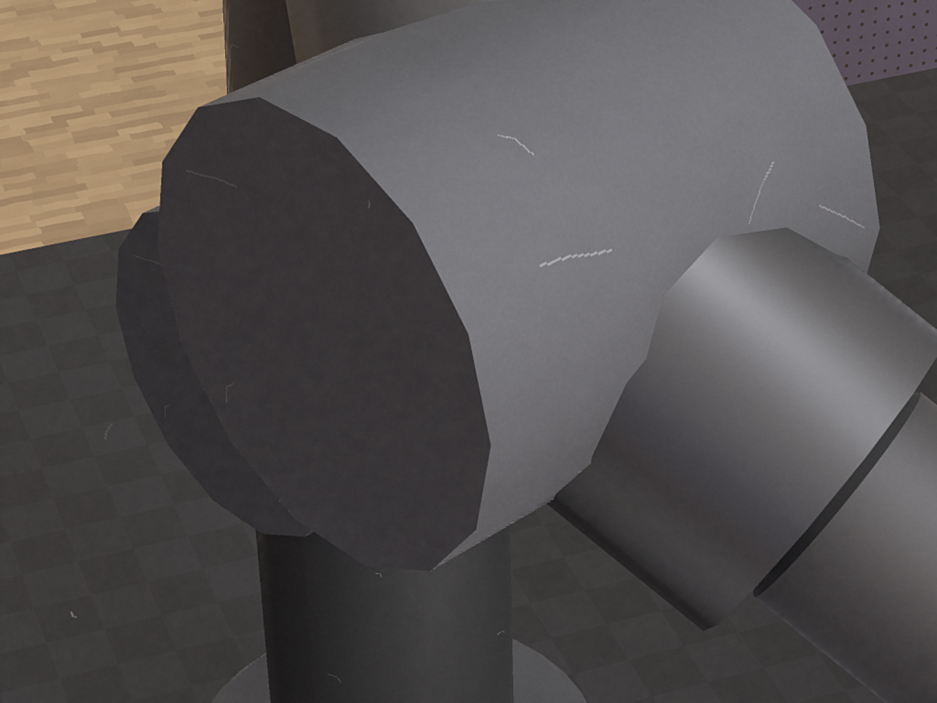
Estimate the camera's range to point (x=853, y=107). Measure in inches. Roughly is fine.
19 inches, roughly.

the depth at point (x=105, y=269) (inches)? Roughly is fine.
It's roughly 42 inches from the lens.

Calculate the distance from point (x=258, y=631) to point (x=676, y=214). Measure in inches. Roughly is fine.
Approximately 17 inches.

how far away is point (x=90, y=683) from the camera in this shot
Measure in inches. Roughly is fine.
Roughly 34 inches from the viewpoint.

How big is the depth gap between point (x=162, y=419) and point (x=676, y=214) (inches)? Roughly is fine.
10 inches, approximately.

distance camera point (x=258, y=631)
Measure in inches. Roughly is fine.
That's 35 inches.

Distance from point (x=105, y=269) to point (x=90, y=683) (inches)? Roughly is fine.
Close to 10 inches.

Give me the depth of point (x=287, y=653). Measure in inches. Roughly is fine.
Point (x=287, y=653) sits about 29 inches away.

